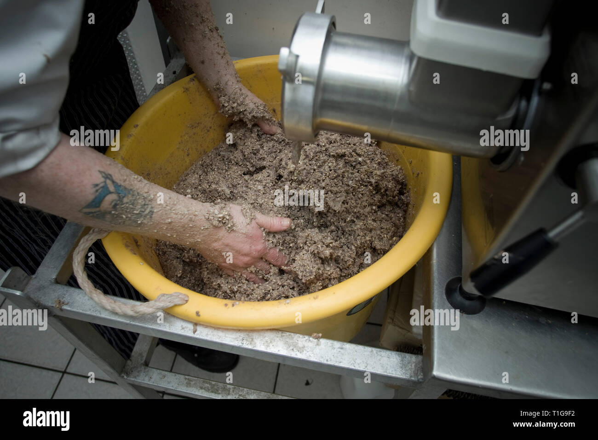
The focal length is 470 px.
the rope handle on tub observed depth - 63.7 cm.
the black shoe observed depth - 116.8 cm.
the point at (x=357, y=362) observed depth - 62.8 cm.
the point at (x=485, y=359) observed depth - 58.1 cm.
